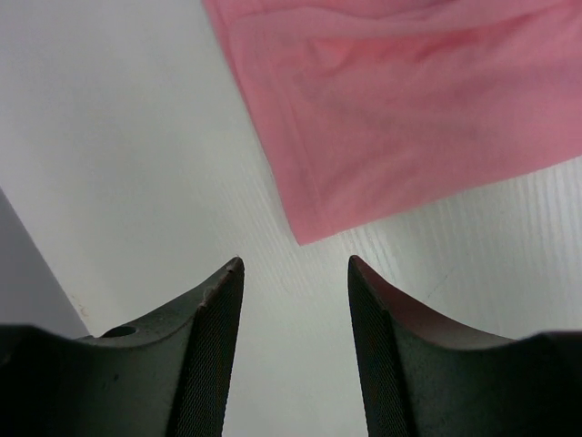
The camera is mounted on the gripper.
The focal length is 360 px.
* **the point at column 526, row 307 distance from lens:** 205 mm
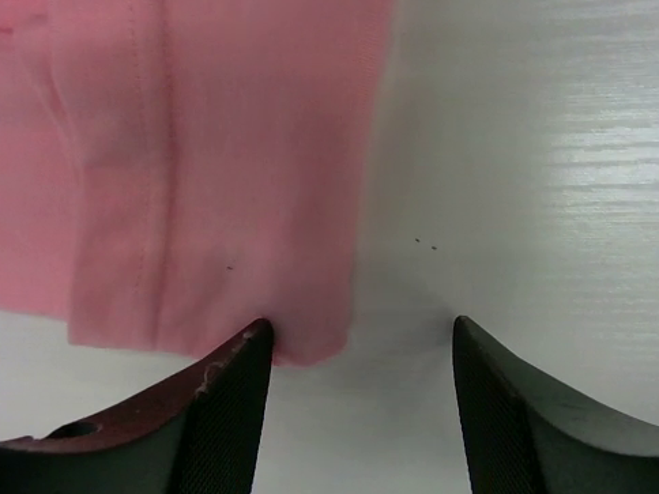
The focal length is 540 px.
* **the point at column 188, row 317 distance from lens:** 165 mm
